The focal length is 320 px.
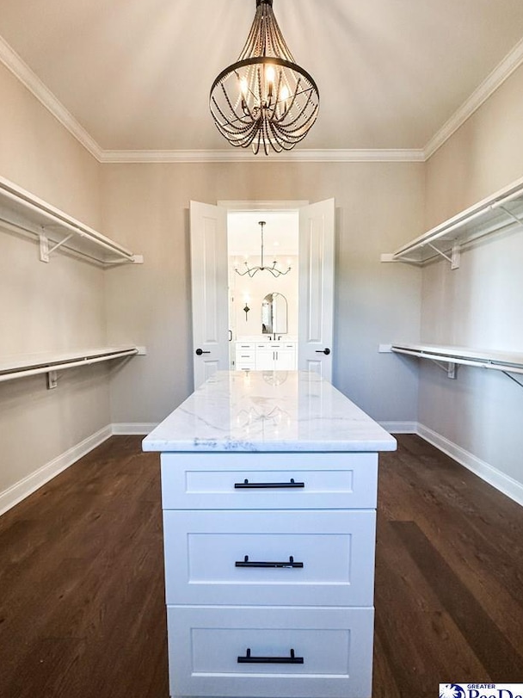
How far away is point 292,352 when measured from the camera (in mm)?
6363

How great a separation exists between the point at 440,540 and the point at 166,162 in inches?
149

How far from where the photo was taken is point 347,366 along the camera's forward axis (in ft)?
11.1

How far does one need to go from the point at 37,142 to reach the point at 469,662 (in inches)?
145

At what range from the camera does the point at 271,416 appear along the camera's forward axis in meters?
1.05

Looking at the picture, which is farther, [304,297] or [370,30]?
[304,297]

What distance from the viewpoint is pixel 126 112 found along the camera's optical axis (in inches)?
104

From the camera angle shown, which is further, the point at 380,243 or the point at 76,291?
the point at 380,243

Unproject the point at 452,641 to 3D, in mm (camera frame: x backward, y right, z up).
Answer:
(-1170, 690, -1055)

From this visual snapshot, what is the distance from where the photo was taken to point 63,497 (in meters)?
2.17

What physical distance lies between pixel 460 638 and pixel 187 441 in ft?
4.19

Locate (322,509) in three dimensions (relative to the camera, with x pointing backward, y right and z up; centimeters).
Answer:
(-87, 16, -43)

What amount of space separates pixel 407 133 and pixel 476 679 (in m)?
3.64

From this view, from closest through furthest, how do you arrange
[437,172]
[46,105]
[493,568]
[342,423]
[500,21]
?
[342,423] → [493,568] → [500,21] → [46,105] → [437,172]

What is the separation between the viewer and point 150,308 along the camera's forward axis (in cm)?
335

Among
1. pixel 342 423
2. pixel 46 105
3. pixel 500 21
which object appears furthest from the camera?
pixel 46 105

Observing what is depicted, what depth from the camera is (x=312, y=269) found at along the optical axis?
3122mm

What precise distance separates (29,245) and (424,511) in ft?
10.3

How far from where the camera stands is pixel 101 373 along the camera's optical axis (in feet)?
10.6

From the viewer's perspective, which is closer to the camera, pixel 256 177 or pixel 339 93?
pixel 339 93

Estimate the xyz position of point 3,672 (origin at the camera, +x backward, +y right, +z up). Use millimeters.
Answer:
(-1071, -858, -1077)

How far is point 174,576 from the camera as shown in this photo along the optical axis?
88cm

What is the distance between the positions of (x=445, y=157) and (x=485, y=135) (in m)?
0.54
